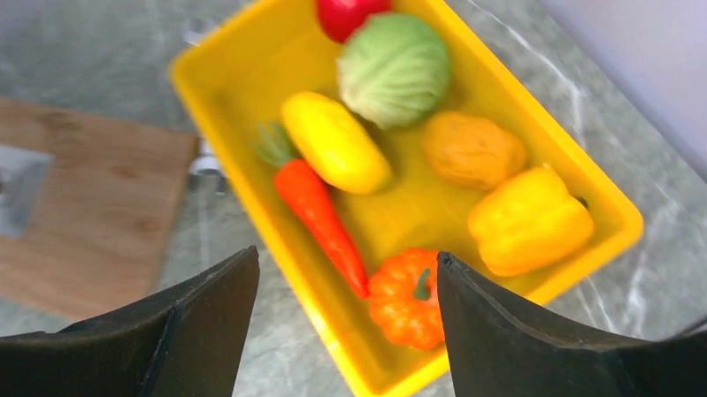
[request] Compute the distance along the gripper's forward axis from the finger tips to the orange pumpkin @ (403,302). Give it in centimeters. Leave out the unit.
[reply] 5.5
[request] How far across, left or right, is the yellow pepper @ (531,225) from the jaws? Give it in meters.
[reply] 0.131 to the right
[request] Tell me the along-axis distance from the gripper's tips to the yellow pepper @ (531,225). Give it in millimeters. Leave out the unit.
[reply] 91
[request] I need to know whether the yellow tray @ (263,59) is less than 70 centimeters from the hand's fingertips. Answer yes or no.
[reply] Yes.
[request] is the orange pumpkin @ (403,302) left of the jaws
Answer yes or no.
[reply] No.
